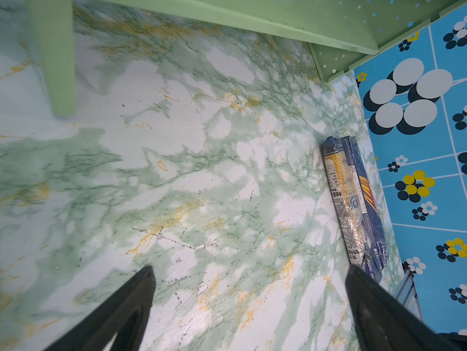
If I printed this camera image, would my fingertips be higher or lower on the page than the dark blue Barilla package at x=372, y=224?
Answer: Lower
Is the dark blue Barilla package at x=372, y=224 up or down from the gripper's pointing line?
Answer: Down
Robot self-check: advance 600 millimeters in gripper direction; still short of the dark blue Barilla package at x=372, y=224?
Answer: No
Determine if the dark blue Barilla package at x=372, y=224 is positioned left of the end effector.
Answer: No
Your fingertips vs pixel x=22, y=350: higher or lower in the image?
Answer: Higher
